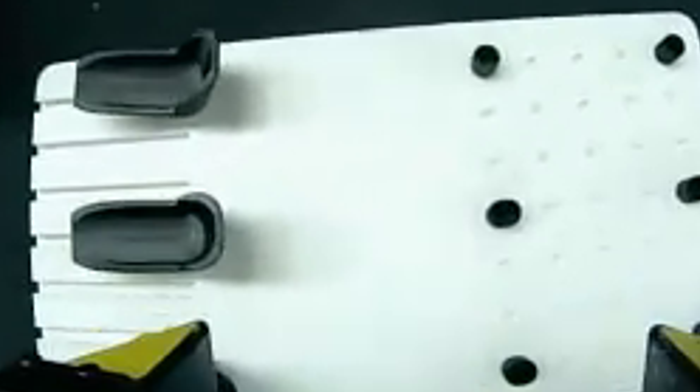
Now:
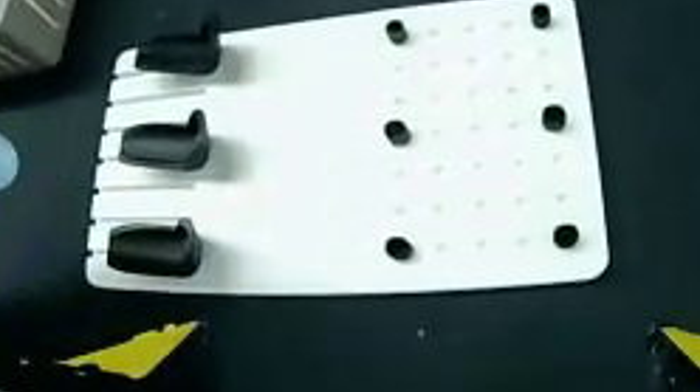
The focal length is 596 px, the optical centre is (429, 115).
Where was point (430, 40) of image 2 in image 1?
[527, 73]
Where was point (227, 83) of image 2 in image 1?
[230, 127]
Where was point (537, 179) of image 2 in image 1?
[678, 266]
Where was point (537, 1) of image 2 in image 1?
[663, 29]
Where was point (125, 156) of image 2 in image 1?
[86, 255]
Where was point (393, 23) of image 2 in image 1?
[482, 50]
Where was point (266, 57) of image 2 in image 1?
[286, 89]
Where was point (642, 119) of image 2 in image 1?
out of view
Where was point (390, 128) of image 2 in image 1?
[497, 208]
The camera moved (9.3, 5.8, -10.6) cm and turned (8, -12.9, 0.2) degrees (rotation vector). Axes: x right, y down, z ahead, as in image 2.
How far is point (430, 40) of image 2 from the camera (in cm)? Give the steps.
Match in image 1: (527, 73)
Lens distortion: small
With the camera's turn undone = (527, 73) rotated by (-8, 12.9, -0.2) degrees = (673, 156)
Shift in x = 673 - 430 = 243 px
Pixels from centre = 673 - 429 = 244 px
Depth = (focal length × move right - pixels from centre × move ahead) / shift = (596 × 9.3 - 244 × (-10.6)) / 243 = (5542.8 - (-2586.4)) / 243 = 8129.2 / 243 = 33.5 cm
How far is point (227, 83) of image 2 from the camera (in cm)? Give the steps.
Match in image 1: (230, 127)
Lens distortion: too large to triangulate
Estimated depth ≈ 34.5 cm
